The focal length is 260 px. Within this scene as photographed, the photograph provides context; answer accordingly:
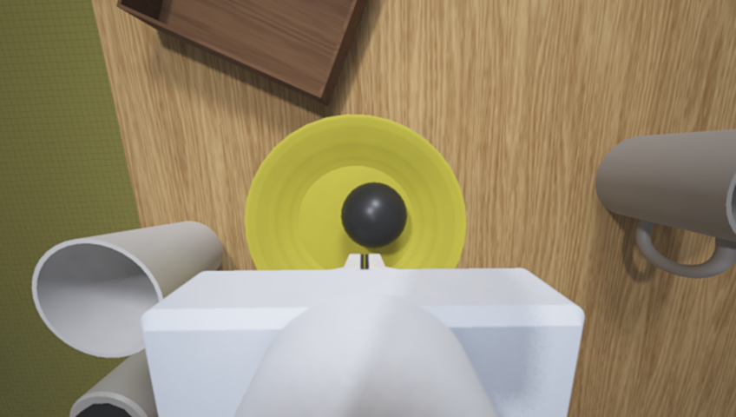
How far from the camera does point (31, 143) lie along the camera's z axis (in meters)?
1.10

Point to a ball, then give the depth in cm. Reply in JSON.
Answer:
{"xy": [373, 215], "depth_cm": 19.8}

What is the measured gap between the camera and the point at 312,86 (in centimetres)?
23.4

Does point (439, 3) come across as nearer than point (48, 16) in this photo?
Yes

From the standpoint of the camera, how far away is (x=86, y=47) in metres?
1.02

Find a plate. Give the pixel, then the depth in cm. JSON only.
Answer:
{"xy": [322, 182], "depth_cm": 25.0}

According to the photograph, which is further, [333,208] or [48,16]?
[48,16]

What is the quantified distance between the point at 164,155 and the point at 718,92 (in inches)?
20.06

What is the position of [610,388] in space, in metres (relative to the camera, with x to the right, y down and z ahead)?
(0.275, 0.204, 0.299)

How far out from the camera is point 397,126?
0.22 meters

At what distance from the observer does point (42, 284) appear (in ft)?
0.58

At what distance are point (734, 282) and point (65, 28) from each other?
6.146 ft

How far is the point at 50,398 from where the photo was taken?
135.6 cm

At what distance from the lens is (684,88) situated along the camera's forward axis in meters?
0.23

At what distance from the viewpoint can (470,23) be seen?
0.23 meters

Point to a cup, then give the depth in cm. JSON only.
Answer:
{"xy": [114, 286], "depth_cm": 21.9}

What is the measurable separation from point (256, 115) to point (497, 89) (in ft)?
0.72

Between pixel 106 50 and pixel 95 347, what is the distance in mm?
244

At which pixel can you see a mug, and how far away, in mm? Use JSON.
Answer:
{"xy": [675, 192], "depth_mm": 186}

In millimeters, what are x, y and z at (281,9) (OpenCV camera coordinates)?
(-73, -168, 222)
